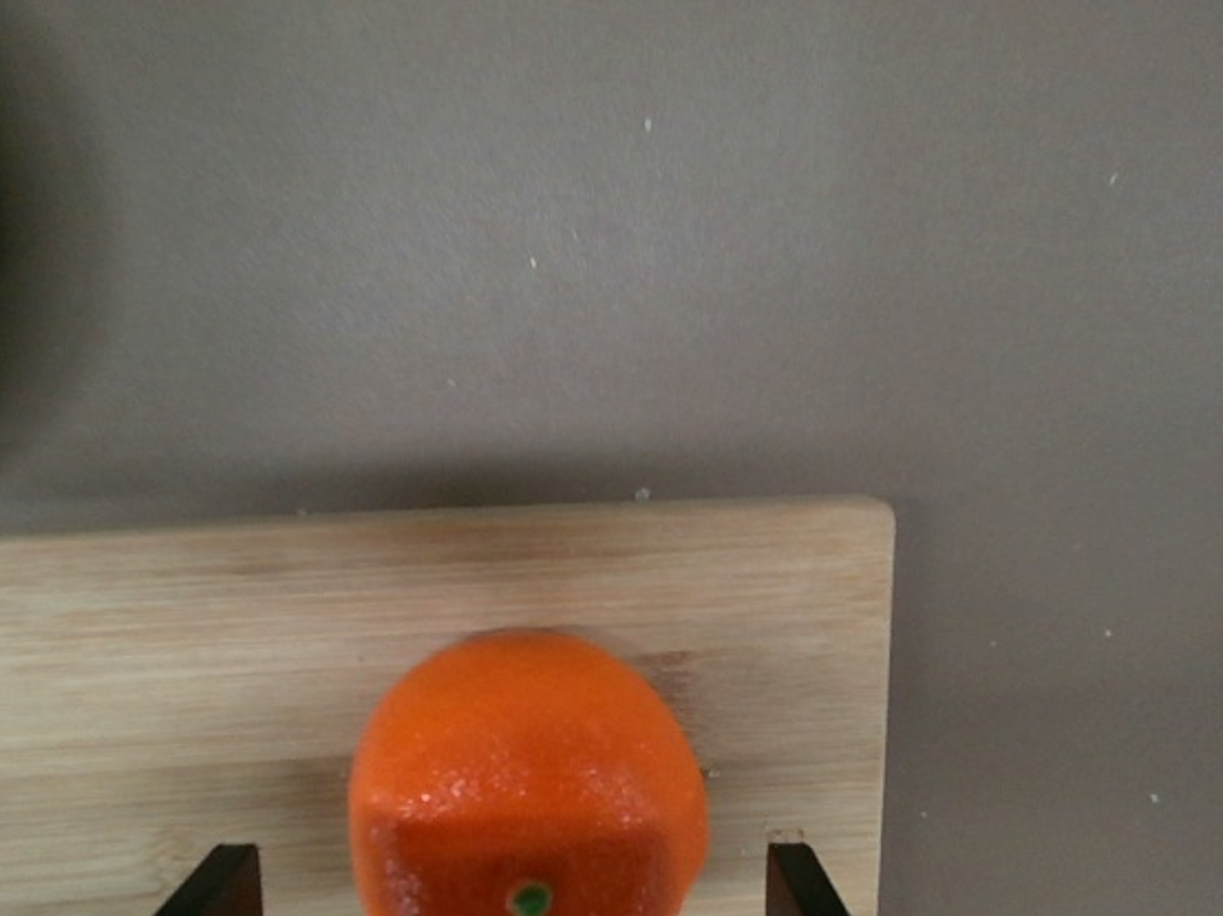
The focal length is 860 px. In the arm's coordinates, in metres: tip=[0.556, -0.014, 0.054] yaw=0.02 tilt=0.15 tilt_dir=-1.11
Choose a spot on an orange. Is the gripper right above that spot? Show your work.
Orange: at (524, 819)
Going straight down, the gripper lands at: (516, 862)
Gap right in the picture: about 0.002 m
Gap up in the picture: about 0.015 m
Picture right, in the arm's axes = (cos(yaw), sin(yaw)) = (cos(0.02), sin(0.02)) = (1.000, 0.020)
Picture up, in the arm's axes = (-sin(yaw), cos(yaw)) = (-0.020, 1.000)
Move = gap right * picture right + gap up * picture up = 0.002 * (1.000, 0.020) + 0.015 * (-0.020, 1.000) = (0.002, 0.015) m
New position = tip + move = (0.556, -0.014) + (0.002, 0.015) = (0.558, 0.001) m
Length of the move = sqrt(0.002^2 + 0.015^2) = 0.015 m
Lined up (within 0.02 m)? 0.015 < 0.02, so yes
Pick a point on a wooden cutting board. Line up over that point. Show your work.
Wooden cutting board: at (124, 665)
Going straight down, the gripper lands at: (516, 862)
Gap right in the picture: about -0.088 m
Gap up in the picture: about 0.027 m
Picture right, in the arm's axes = (cos(yaw), sin(yaw)) = (cos(0.02), sin(0.02)) = (1.000, 0.020)
Picture up, in the arm's axes = (-sin(yaw), cos(yaw)) = (-0.020, 1.000)
Move = gap right * picture right + gap up * picture up = -0.088 * (1.000, 0.020) + 0.027 * (-0.020, 1.000) = (-0.089, 0.025) m
New position = tip + move = (0.556, -0.014) + (-0.089, 0.025) = (0.467, 0.011) m
Length of the move = sqrt((-0.089)^2 + 0.025^2) = 0.092 m
Lined up to begin with (within 0.02 m)? 0.092 >= 0.02, so no
